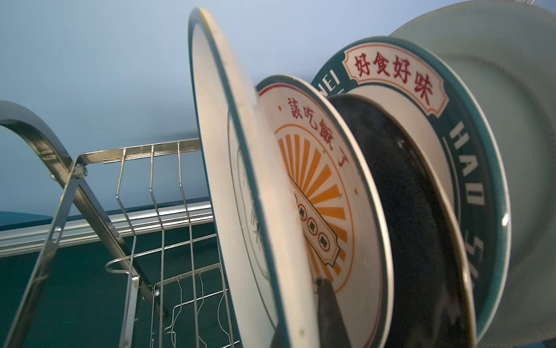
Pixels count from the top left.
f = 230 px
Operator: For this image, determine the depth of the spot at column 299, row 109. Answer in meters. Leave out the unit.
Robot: 0.127
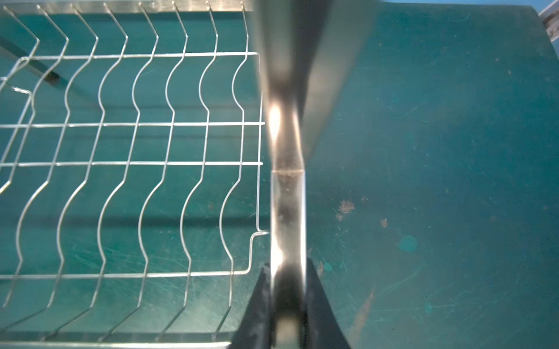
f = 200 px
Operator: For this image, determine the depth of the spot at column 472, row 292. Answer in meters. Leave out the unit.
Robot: 0.188
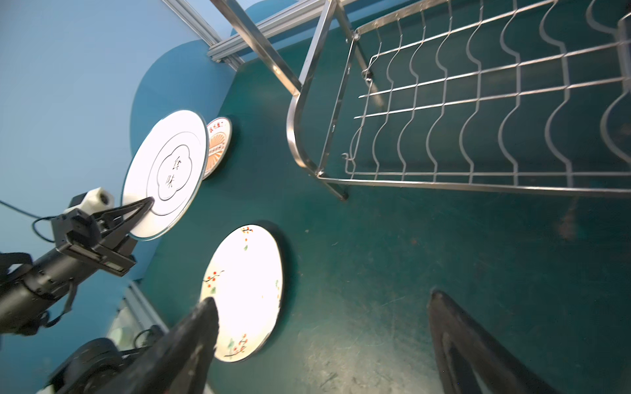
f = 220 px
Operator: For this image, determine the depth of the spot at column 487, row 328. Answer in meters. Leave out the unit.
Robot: 0.211
